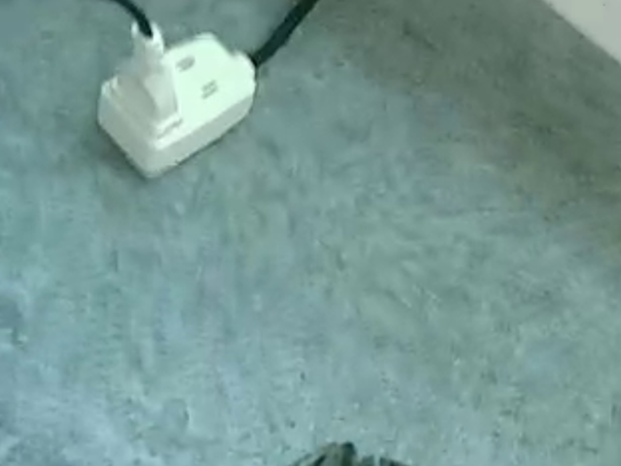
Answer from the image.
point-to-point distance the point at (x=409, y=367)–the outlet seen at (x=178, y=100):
121 mm
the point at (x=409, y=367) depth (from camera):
320 mm
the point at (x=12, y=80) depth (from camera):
329 mm
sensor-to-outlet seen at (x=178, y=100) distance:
306 mm
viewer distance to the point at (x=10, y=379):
283 mm
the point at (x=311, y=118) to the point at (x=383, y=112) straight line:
32 mm
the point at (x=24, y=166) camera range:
316 mm
